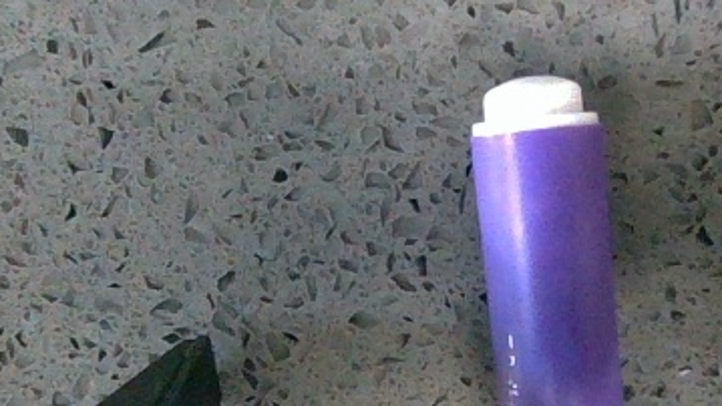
The distance from the fingertips to the purple pen at (537, 143) is 31 mm.
